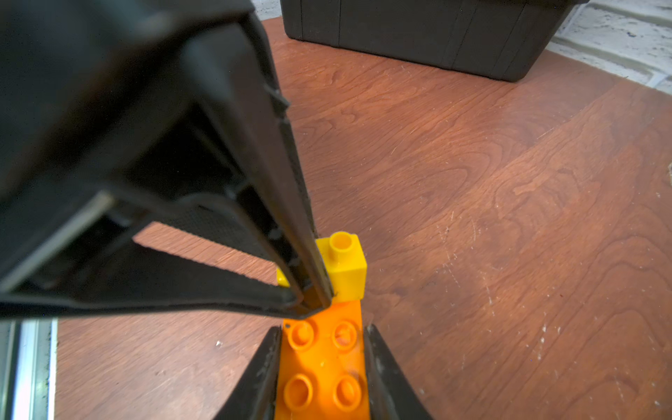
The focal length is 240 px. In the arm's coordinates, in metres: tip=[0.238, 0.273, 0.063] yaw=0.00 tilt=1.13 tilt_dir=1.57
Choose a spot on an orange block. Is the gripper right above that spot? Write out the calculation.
Orange block: at (323, 390)
Where the gripper would land: (326, 340)
Gap right in the picture ≈ -0.001 m
Gap up in the picture ≈ -0.015 m
Picture right, in the arm's axes = (cos(yaw), sin(yaw)) = (cos(0.00), sin(0.00)) = (1.000, 0.000)
Picture up, in the arm's axes = (-sin(yaw), cos(yaw)) = (0.000, 1.000)
Move = gap right × picture right + gap up × picture up = -0.001 × (1.000, 0.000) + (-0.015) × (0.000, 1.000) = (-0.001, -0.015) m
Target = tip + move = (0.238, 0.273) + (-0.001, -0.015) = (0.237, 0.258) m
Length of the move = √((-0.001)² + (-0.015)²) = 0.015 m
Lined up (within 0.02 m)? 0.015 < 0.02, so yes
